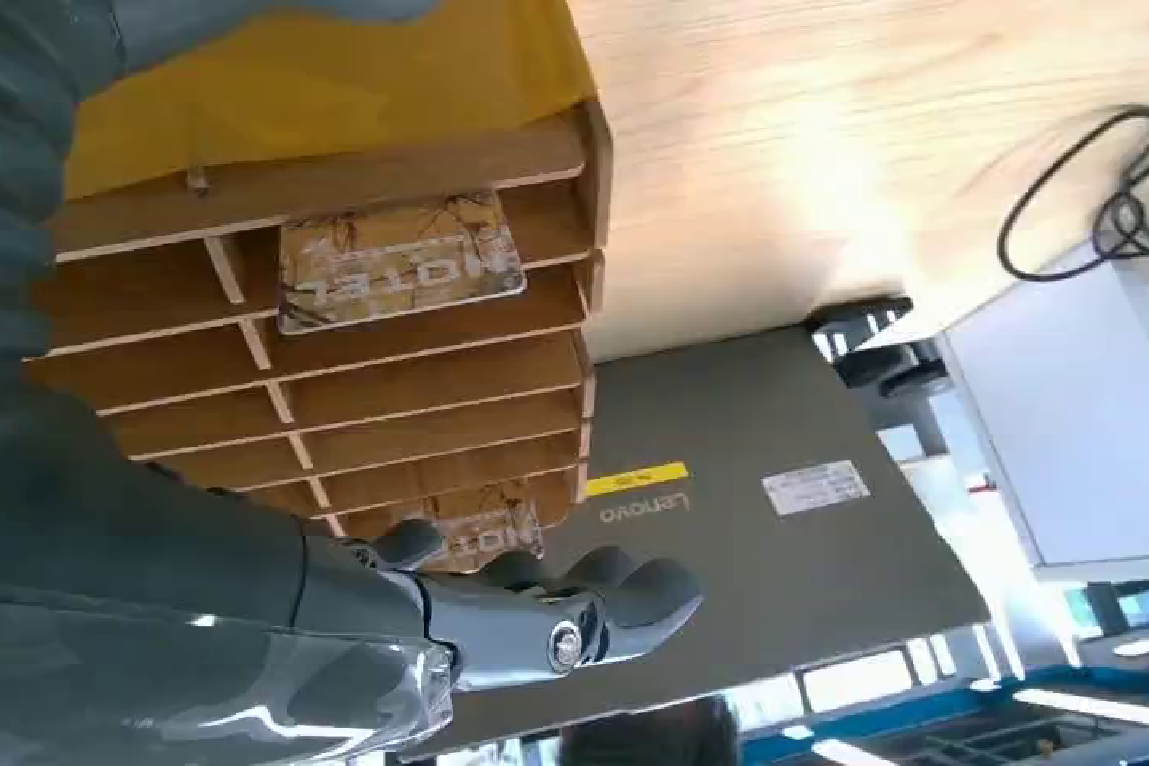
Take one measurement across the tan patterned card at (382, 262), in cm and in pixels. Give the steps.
True size ≈ 5.5 cm
Edges: (281, 280), (513, 240)
Size in pixels = √((513 - 281)² + (280 - 240)²) = 235 px
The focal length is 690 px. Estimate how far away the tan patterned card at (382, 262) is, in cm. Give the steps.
Depth = focal length · true size / size in pixels = 690 · 5.5 / 235 = 16.1 cm
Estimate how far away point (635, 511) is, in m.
0.476
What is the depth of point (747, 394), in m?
0.532
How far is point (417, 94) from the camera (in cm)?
17.7
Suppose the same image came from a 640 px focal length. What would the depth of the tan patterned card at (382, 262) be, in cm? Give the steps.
Depth = focal length · true size / size in pixels = 640 · 5.5 / 235 = 15.0 cm
